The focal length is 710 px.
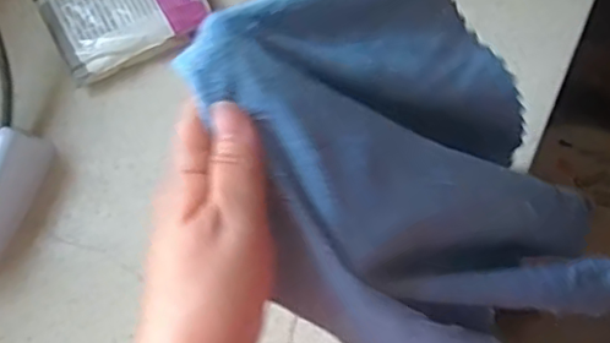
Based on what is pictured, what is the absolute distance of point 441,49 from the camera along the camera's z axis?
1.337 feet

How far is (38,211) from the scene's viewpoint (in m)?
0.613

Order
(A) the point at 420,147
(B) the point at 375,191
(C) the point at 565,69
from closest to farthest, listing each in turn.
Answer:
(B) the point at 375,191 < (A) the point at 420,147 < (C) the point at 565,69

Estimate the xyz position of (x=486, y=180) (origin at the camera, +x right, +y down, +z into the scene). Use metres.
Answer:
(0.104, 0.005, 0.406)

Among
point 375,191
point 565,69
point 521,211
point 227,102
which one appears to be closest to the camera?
point 227,102

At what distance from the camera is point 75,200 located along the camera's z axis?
0.611 metres

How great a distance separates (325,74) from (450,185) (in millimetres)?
87

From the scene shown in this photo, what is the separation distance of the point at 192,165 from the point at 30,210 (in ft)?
1.201

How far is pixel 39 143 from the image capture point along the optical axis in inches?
24.27

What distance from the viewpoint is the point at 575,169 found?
110.8cm

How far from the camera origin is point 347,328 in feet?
1.103

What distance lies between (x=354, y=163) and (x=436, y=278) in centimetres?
7.4

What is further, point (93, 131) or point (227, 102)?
point (93, 131)

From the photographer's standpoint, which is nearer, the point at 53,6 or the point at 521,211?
the point at 521,211

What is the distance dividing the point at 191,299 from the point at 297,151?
78 millimetres

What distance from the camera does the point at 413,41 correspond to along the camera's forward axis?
39.4 cm

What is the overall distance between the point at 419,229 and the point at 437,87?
0.093 metres

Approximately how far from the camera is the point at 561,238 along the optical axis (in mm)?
433

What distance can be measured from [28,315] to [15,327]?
14 millimetres

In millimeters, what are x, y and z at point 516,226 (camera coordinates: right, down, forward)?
(121, 31, 404)

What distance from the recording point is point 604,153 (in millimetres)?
1101

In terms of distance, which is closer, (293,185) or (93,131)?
(293,185)

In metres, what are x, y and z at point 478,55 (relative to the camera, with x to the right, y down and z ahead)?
(0.104, -0.069, 0.422)
